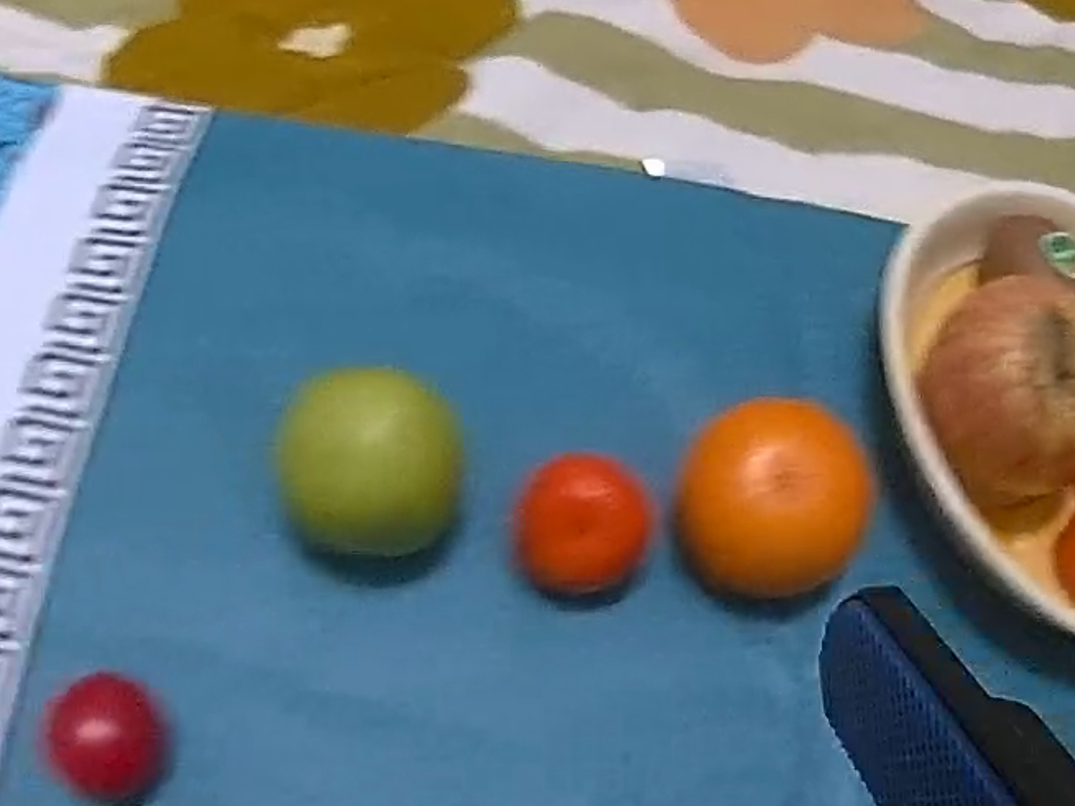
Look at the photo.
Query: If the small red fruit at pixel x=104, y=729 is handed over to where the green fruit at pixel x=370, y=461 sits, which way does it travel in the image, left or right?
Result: right
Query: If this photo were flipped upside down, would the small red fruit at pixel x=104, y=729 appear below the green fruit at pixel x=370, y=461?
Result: no
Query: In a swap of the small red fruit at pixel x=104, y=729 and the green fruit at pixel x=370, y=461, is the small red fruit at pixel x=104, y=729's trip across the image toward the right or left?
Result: right
